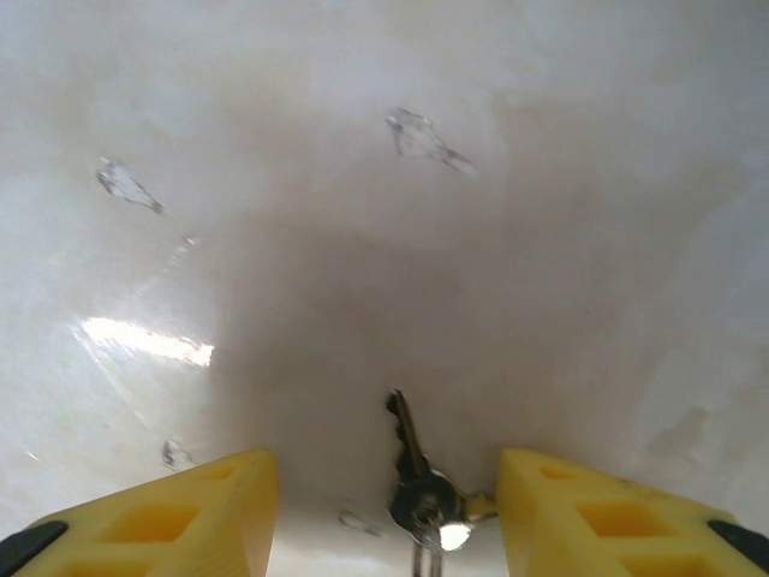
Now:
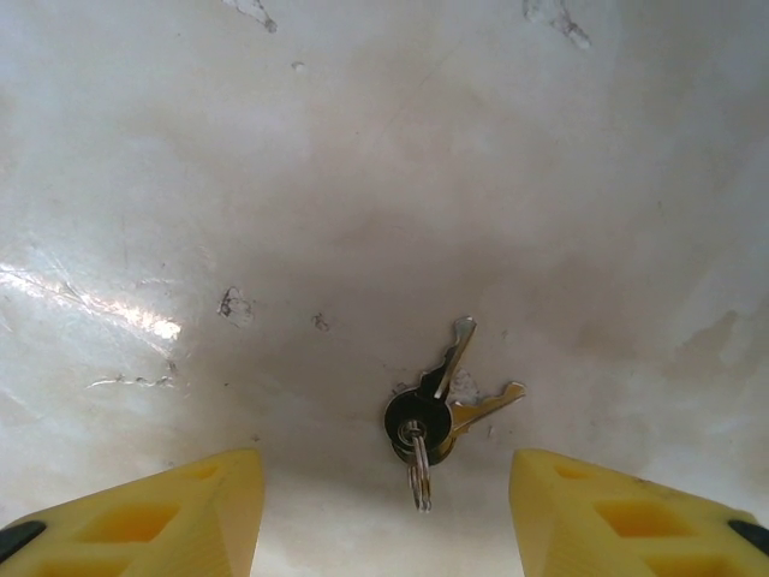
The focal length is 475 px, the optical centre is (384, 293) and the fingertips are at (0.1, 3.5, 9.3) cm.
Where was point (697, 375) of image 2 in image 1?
[671, 477]
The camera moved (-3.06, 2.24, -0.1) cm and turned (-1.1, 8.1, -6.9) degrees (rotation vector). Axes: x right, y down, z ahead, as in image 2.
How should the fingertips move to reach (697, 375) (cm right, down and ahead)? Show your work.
Match in image 1: (671, 477)
Lens distortion: small
Without the rotation = (671, 477) rotated by (1.1, -8.1, 6.9) degrees = (563, 482)
Parallax in x = 563 - 697 = -134 px
Pixels from centre = 563 - 384 = 179 px
Depth = (focal length * move right - pixels from centre * move ahead) / parallax = (475 * (-3.06) - 179 * (-0.1)) / (-134) = (-1453.5 - (-17.9)) / (-134) = -1435.6 / (-134) = 10.7 cm
Right of the camera ~ 7.2 cm
Down from the camera ~ 1.9 cm
Offset = (right, down, depth) - fingertips = (7.2, 1.9, 10.7) - (0.1, 3.5, 9.3) = (7.1, -1.6, 1.4) cm
Between the fingers? no
